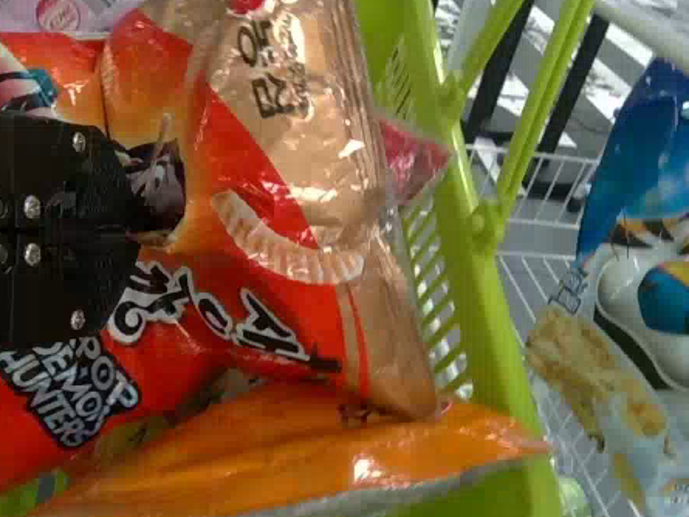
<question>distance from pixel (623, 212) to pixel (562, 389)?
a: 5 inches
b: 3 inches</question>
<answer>a</answer>
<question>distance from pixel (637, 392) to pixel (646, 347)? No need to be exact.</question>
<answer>1 inch.</answer>
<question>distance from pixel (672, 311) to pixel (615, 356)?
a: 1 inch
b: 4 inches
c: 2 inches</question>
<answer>c</answer>
